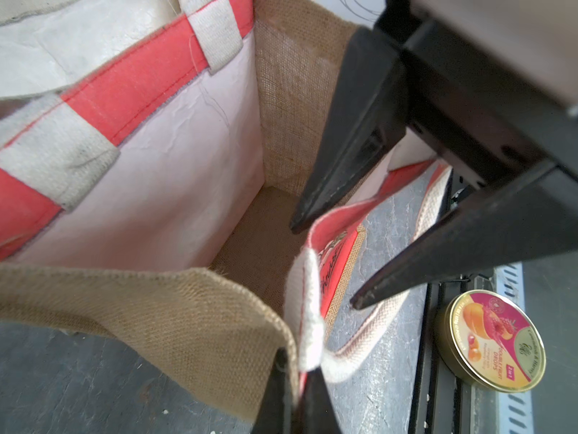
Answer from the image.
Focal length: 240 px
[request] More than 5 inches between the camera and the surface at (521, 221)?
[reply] No
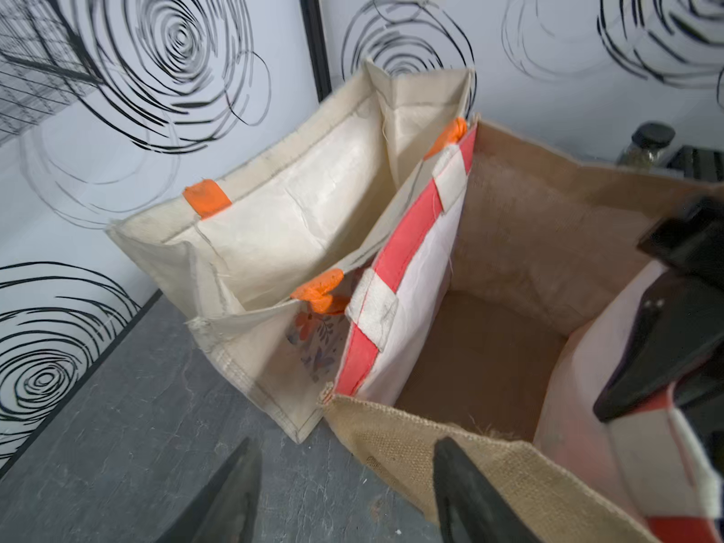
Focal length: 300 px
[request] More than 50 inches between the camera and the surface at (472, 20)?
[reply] No
